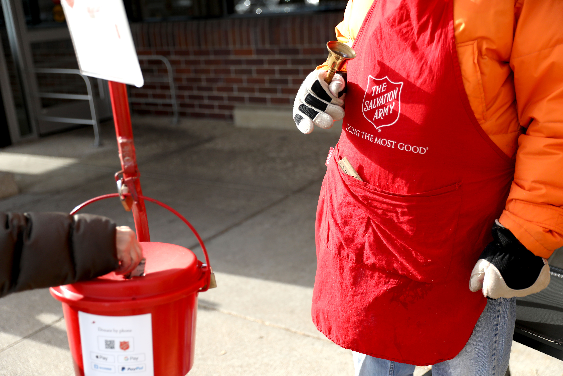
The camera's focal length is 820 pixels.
straight-line distance the white and black glove at (508, 268) to the jacket cuff at (93, 246): 0.73 m
camera-to-red kettle lid distance: 1.49 m
the red kettle lid maximum length: 0.25 m
the brass hand bell at (337, 57) distance from viewpoint: 1.58 m
